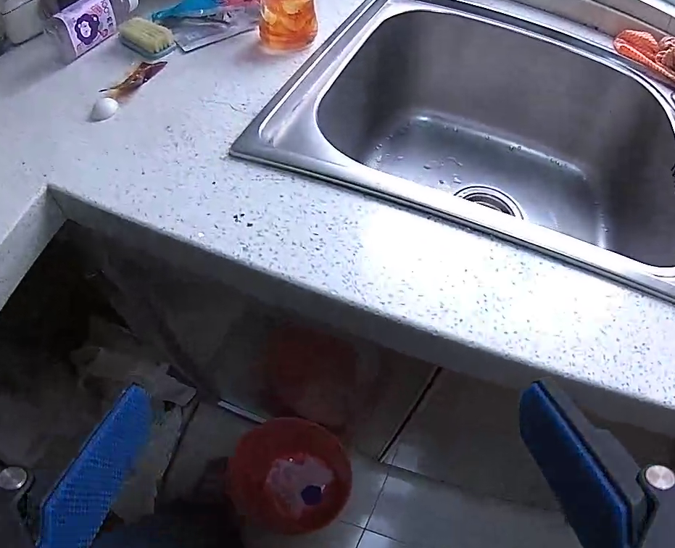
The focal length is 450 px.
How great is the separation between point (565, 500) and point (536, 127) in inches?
24.44

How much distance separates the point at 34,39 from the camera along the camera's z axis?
0.490m

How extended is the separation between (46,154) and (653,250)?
63.2 centimetres

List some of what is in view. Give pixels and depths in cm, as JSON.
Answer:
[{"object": "bin", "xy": [290, 475], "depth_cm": 83.3}]

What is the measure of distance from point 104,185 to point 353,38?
0.309 metres

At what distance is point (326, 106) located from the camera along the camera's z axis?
0.401 m

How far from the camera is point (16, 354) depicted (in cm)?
54.0

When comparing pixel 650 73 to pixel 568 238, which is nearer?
pixel 568 238

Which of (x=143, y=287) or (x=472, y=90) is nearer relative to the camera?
(x=143, y=287)

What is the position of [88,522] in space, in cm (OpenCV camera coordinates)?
(-5.2, 5.3, 7.2)

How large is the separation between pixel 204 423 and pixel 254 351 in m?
0.500

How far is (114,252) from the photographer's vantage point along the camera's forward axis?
412 millimetres

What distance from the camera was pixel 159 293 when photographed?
477 millimetres

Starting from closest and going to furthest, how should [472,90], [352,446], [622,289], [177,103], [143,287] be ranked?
[622,289], [177,103], [143,287], [472,90], [352,446]

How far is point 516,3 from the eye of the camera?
1.723 feet

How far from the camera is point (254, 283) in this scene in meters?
0.293

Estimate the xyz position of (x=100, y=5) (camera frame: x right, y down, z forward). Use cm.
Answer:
(-29.6, -33.1, 41.6)

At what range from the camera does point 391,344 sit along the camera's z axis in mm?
286
